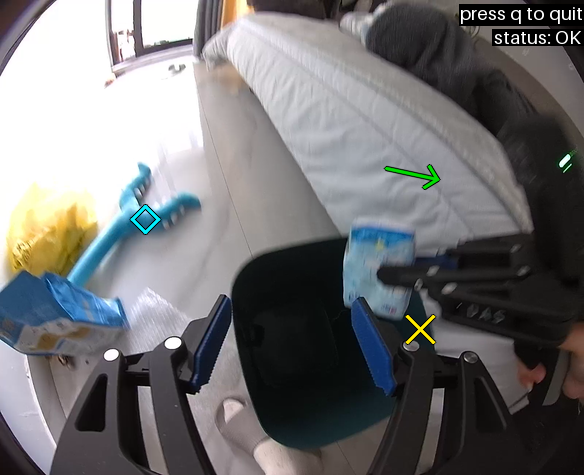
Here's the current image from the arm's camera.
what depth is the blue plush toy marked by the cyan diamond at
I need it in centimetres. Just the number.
48.5
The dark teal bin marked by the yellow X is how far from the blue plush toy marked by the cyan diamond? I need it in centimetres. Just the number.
61.5
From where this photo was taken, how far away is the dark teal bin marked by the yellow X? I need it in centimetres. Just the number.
24.3
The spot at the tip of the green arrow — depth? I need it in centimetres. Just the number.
20.7
